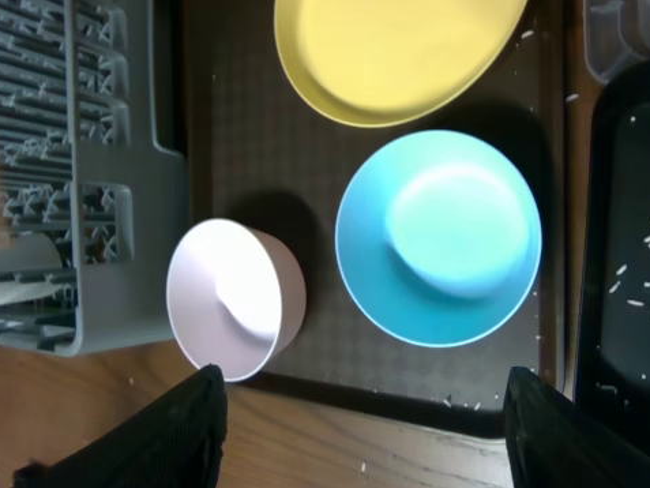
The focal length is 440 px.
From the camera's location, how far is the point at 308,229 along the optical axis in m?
0.34

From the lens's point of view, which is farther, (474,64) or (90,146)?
(90,146)

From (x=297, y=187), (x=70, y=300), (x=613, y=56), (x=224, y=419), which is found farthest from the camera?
(x=70, y=300)

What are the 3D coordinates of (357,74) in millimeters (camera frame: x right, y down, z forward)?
(24, -121, 313)

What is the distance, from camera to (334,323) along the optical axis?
13.06 inches

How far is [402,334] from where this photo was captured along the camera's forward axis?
9.95 inches

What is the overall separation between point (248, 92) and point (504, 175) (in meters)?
0.23

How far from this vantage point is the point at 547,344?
24.9 centimetres

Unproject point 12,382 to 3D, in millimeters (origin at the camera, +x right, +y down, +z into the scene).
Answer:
(-416, 185, 623)

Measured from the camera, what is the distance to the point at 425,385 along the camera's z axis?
0.961ft

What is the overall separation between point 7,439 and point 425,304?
2.135 feet

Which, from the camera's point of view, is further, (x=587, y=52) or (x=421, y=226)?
(x=421, y=226)

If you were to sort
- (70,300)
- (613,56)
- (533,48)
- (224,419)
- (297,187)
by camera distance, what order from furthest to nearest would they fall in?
(70,300)
(297,187)
(533,48)
(613,56)
(224,419)

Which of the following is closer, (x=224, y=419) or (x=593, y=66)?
(x=224, y=419)

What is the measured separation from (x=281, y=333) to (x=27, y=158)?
0.43 m

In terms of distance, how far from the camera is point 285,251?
0.34 m

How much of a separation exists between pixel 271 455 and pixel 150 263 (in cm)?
19.1

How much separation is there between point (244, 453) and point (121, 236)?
0.697 ft

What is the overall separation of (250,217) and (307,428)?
0.18 metres

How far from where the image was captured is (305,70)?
1.089 ft

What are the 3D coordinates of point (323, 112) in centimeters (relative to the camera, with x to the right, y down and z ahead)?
(0.0, -9.2, 31.0)

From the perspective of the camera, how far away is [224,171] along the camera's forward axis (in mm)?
391

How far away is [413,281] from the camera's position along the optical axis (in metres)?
0.29
